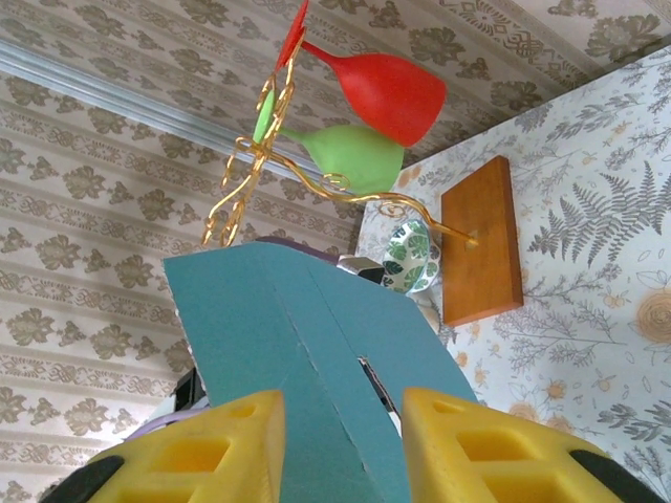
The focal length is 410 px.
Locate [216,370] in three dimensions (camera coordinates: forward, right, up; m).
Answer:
(0.100, -0.030, -0.029)

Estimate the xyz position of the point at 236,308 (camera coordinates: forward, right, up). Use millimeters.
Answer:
(114, -28, -16)

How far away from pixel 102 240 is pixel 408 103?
2.173ft

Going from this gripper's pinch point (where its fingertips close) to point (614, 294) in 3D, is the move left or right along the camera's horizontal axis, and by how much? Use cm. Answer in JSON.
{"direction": "right", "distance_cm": 25.5}

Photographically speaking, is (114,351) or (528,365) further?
(114,351)

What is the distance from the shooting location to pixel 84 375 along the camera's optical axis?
0.764 metres

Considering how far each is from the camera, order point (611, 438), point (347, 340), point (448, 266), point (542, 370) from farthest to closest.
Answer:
point (448, 266) → point (542, 370) → point (611, 438) → point (347, 340)

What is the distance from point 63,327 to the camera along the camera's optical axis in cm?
75.7

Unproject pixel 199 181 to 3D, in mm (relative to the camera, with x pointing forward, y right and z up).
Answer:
(876, -298, 149)

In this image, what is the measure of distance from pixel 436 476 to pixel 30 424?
3.001 ft

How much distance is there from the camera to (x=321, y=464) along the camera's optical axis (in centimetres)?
10.1

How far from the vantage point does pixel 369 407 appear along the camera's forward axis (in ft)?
0.420

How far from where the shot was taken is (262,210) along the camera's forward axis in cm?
92.7

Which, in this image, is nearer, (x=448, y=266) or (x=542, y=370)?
(x=542, y=370)

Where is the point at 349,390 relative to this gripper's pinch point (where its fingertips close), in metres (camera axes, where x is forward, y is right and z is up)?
(0.031, 0.002, -0.007)

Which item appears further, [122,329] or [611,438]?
[122,329]

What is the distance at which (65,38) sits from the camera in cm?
66.9

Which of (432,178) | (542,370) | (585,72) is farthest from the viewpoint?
(432,178)

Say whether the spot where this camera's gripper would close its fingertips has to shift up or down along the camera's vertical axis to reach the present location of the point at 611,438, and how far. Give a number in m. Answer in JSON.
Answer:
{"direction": "down", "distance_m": 0.124}

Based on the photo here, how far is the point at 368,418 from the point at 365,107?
1.233 feet

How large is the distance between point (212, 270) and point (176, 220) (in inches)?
31.43

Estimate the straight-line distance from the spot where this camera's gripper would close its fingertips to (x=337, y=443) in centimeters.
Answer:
1.9

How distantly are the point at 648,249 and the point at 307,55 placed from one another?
1.552ft

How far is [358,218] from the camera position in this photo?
3.352ft

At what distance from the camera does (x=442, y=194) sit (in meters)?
0.642

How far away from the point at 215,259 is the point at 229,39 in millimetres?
567

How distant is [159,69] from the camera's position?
0.701m
